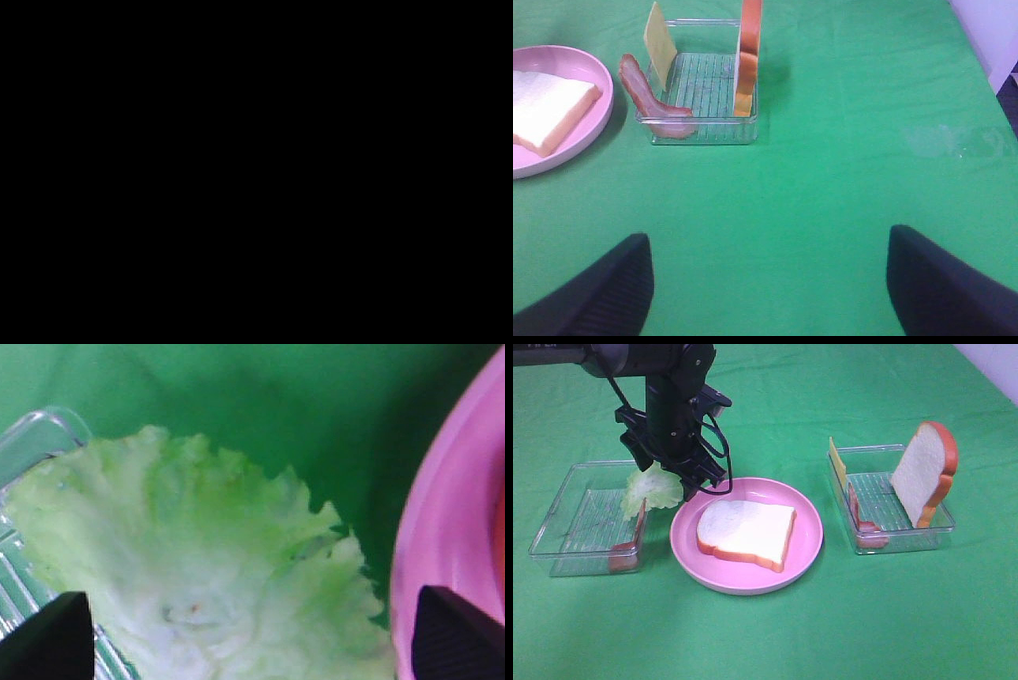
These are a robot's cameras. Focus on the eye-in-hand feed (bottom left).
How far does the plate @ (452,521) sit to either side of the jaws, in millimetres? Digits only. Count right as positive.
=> 52
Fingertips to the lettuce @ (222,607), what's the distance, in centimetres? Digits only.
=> 1.3
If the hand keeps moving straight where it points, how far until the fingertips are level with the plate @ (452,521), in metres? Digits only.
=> 0.024
